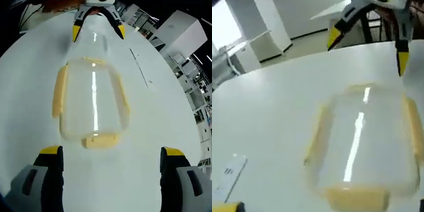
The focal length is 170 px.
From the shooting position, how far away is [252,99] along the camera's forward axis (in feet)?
1.624

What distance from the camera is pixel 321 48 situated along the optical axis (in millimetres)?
3200

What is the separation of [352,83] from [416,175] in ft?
0.780

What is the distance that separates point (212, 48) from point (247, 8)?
2904 mm

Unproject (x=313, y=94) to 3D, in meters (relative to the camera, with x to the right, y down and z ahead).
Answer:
(-0.010, -0.026, 0.379)

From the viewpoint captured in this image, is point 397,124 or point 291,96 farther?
point 291,96

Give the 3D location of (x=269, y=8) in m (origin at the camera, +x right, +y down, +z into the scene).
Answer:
(-1.263, -2.529, 3.759)

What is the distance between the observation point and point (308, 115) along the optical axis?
325mm

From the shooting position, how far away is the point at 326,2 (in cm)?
399.1

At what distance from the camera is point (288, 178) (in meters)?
0.224

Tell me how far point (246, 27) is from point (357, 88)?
176.48 inches

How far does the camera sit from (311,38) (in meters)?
4.298

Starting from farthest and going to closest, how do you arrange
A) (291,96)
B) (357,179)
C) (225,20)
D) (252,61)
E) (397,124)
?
(225,20)
(252,61)
(291,96)
(397,124)
(357,179)

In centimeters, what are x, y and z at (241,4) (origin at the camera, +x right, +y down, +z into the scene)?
(-192.9, -257.4, 340.0)

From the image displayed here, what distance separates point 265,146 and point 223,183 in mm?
110

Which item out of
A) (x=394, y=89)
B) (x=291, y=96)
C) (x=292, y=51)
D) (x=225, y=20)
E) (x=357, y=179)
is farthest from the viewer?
(x=225, y=20)

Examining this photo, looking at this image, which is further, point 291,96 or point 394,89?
point 291,96

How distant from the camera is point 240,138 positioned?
1.156 feet

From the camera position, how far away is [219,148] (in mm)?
355

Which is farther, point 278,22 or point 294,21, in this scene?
point 294,21

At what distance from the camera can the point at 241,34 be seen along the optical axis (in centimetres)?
450.8

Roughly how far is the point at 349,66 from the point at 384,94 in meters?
0.166

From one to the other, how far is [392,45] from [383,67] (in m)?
0.148
